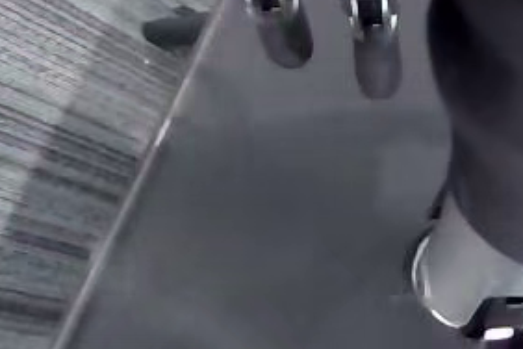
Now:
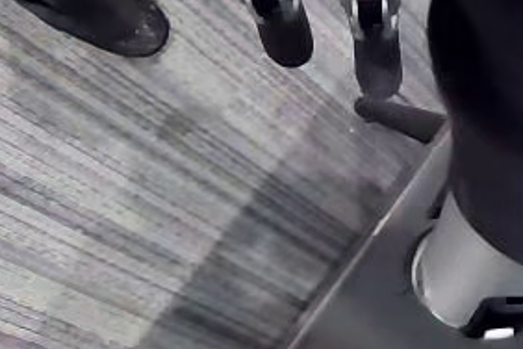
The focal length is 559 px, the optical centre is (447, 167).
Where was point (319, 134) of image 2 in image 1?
[107, 71]
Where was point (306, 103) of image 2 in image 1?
[79, 35]
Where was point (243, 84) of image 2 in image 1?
out of view
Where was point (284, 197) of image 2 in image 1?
[86, 151]
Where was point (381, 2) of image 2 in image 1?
on the gripper
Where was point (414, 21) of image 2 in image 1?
out of view
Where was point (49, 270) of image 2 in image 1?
out of view
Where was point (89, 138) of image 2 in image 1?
out of view
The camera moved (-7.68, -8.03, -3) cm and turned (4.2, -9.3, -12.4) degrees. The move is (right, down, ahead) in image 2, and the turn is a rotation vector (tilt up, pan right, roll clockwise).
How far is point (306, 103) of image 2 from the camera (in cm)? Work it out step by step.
Same point in image 1: (79, 35)
Lens distortion: small
Corrected for the turn = (79, 35) rotated by (-4.2, 9.3, 12.4) degrees = (230, 27)
Disparity in x = 230 - 306 = -76 px
Pixels from centre = 230 - 447 = -217 px
Depth = (focal length · move right - pixels from centre · move ahead) / disparity = (559 · (-7.68) - (-217) · (-3)) / (-76) = (-4293.12 - 651) / (-76) = -4944.12 / (-76) = 65.1 cm
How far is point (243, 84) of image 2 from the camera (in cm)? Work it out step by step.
Same point in image 1: out of view, so can't triangulate
Depth by eye ≈ 61.7 cm
